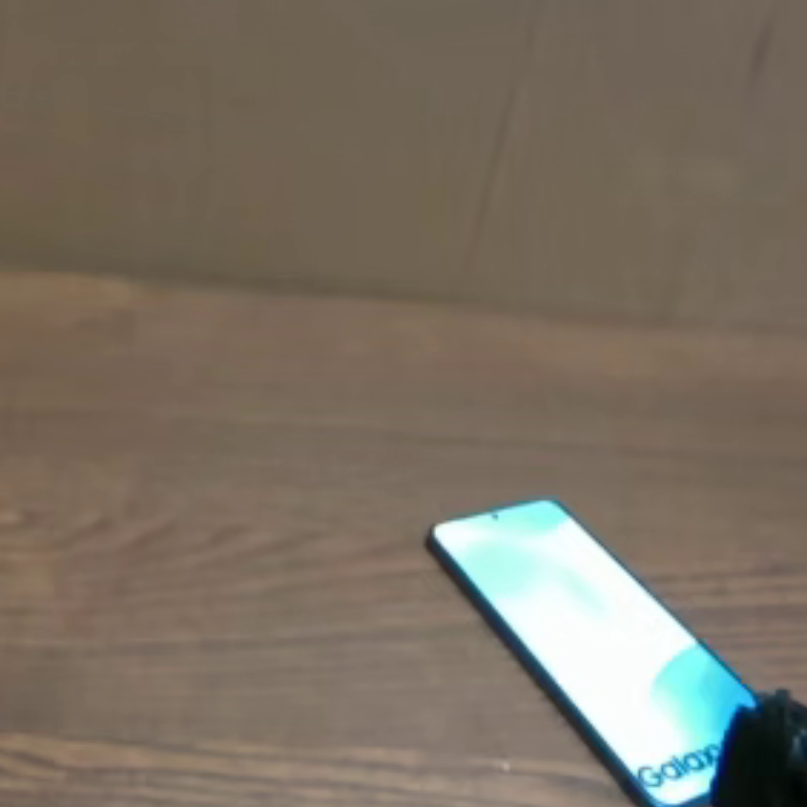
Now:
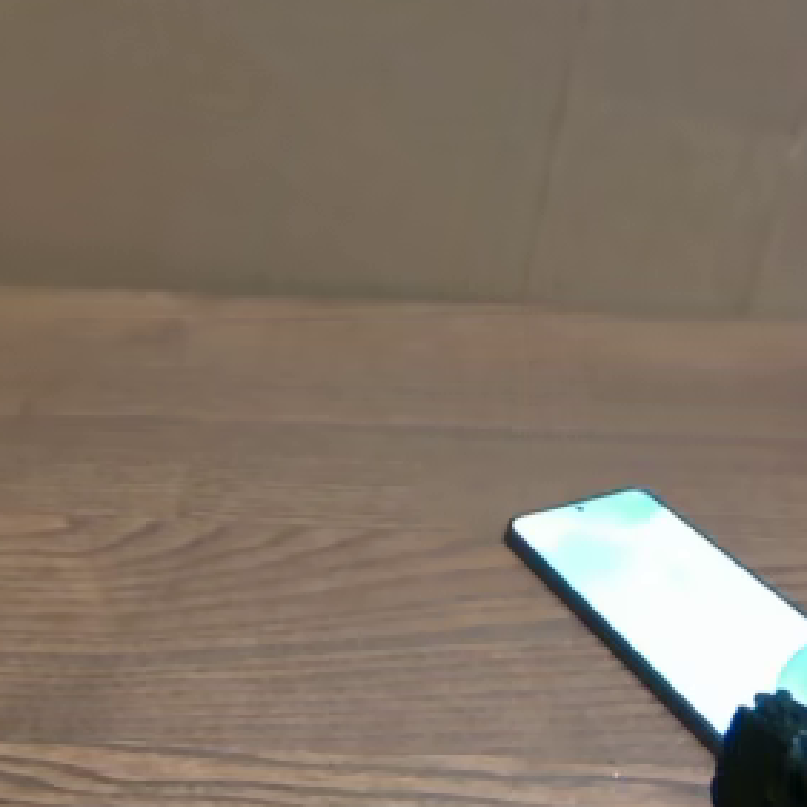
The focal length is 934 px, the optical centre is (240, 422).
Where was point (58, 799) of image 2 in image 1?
[13, 785]
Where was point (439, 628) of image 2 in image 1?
[361, 628]
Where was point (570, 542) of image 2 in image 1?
[484, 549]
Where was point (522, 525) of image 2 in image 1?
[441, 531]
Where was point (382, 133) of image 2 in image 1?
[333, 137]
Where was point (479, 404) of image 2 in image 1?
[411, 408]
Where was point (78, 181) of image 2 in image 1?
[37, 167]
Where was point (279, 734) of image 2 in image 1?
[213, 726]
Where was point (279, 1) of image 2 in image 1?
[239, 5]
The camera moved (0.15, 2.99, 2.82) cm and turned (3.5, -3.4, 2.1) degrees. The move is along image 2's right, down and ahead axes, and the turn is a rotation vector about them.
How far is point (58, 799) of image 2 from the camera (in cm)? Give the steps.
Match in image 1: (13, 785)
Lens distortion: small
Corrected for the turn = (13, 785) rotated by (-3.5, 3.4, -2.1) degrees = (80, 855)
Shift in y = 855 - 799 = 56 px
Pixels from centre = 855 - 422 = 433 px
Depth = (focal length · move down - pixels from centre · move ahead) / shift = (934 · 2.99 - 433 · 2.82) / 56 = (2792.66 - 1221.06) / 56 = 1571.6 / 56 = 28.1 cm
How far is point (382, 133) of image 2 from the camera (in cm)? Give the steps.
Match in image 1: (333, 137)
Lens distortion: small
Corrected for the turn = (333, 137) rotated by (-3.5, 3.4, -2.1) degrees = (378, 192)
Shift in y = 192 - 133 = 59 px
Pixels from centre = 192 - 422 = -230 px
Depth = (focal length · move down - pixels from centre · move ahead) / shift = (934 · 2.99 - (-230) · 2.82) / 59 = (2792.66 - (-648.6)) / 59 = 3441.26 / 59 = 58.3 cm
